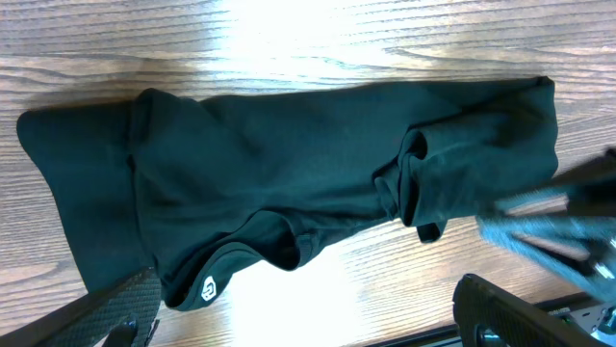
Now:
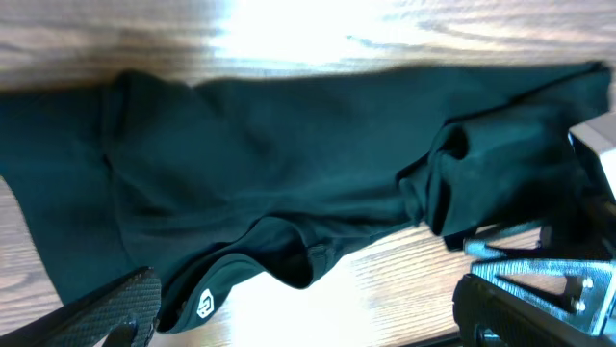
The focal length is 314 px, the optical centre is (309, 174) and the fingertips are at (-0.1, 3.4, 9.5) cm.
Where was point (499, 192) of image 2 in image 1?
[460, 188]
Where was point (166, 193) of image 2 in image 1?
[178, 187]
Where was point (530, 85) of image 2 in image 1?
[481, 97]
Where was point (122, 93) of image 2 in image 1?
[145, 108]
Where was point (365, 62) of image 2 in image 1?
[340, 80]
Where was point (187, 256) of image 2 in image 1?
[193, 244]
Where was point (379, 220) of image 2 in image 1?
[360, 215]
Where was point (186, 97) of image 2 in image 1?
[194, 111]
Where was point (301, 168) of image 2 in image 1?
[289, 168]
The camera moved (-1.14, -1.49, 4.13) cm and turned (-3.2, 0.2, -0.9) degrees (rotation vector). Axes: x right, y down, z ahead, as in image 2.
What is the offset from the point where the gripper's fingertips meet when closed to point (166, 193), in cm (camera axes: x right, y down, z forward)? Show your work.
In image 1: (178, 187)
Lens distortion: small
Without the rotation = (178, 187) rotated by (3.2, -0.2, 0.9) degrees = (177, 167)
Parallax in y = 167 - 193 = -26 px
Pixels from centre = 167 - 174 = -7 px
Depth = (focal length · move down - pixels from centre · move ahead) / parallax = (314 · (-1.49) - (-7) · 4.13) / (-26) = (-467.86 - (-28.91)) / (-26) = -438.95 / (-26) = 16.9 cm
Right of the camera = (x - centre x) · depth / focal length = (166 - 309) · 16.9 / 314 = -7.7 cm
Down from the camera = (y - centre y) · depth / focal length = (193 - 174) · 16.9 / 314 = 1.0 cm
From the fingertips = (right, down, depth) - fingertips = (-7.7, 1.0, 16.9) - (-0.1, 3.4, 9.5) = (-7.6, -2.4, 7.4) cm
Between the fingers? no
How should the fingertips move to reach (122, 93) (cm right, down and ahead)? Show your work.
In image 1: (145, 108)
Lens distortion: small
Without the rotation = (145, 108) rotated by (3.2, -0.2, 0.9) degrees = (143, 87)
Parallax in x = 143 - 122 = 21 px
Pixels from centre = 143 - 309 = -166 px
Depth = (focal length · move right - pixels from centre · move ahead) / parallax = (314 · (-1.14) - (-166) · 4.13) / 21 = (-357.96 - (-685.58)) / 21 = 327.62 / 21 = 15.6 cm
Right of the camera = (x - centre x) · depth / focal length = (122 - 309) · 15.6 / 314 = -9.3 cm
Down from the camera = (y - centre y) · depth / focal length = (93 - 174) · 15.6 / 314 = -4.0 cm
From the fingertips = (right, down, depth) - fingertips = (-9.3, -4.0, 15.6) - (-0.1, 3.4, 9.5) = (-9.2, -7.4, 6.1) cm
Between the fingers? no
